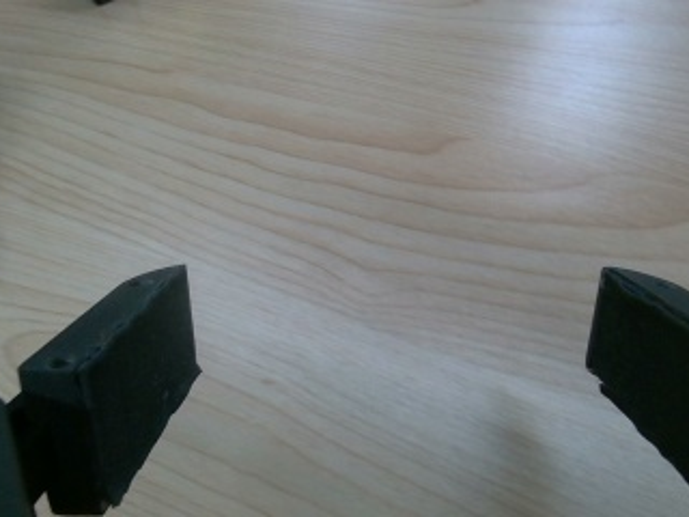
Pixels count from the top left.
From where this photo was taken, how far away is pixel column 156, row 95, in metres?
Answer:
approximately 0.207 m
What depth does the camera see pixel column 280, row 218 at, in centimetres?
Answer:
approximately 16.5 cm
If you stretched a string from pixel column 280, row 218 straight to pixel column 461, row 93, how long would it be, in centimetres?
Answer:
approximately 9.3 cm
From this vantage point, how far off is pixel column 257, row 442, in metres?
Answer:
approximately 0.125 m
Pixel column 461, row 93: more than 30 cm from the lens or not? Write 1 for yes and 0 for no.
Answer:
0
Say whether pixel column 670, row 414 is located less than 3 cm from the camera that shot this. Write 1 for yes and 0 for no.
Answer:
0
